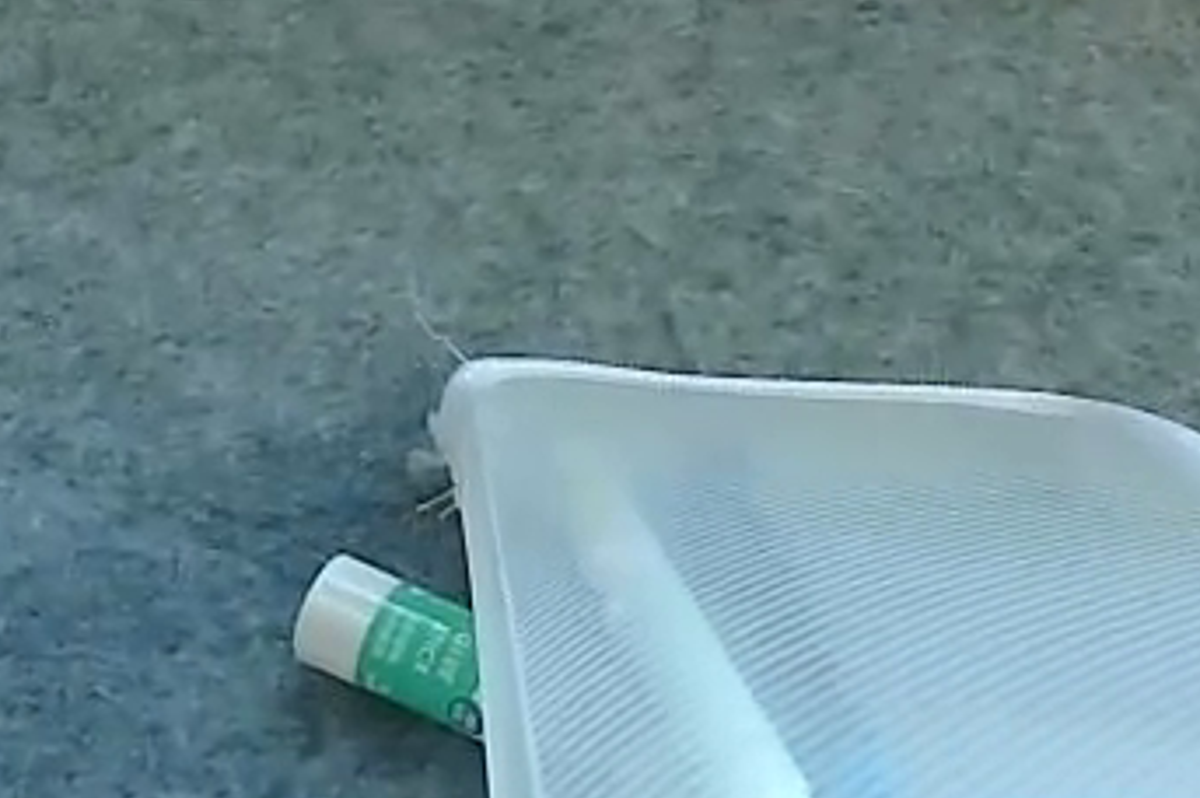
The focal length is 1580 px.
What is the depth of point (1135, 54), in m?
0.371
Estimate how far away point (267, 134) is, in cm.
34.4
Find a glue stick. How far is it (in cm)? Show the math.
Position in the image: (372, 631)
Opposite edges: (380, 693), (423, 593)
Apparent size = √((423 - 380)² + (693 - 593)²) = 109 px
Real size ≈ 1.9 cm
Depth = focal length · real size / apparent size = 1580 · 1.9 / 109 = 27.5 cm
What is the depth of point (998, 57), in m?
0.368
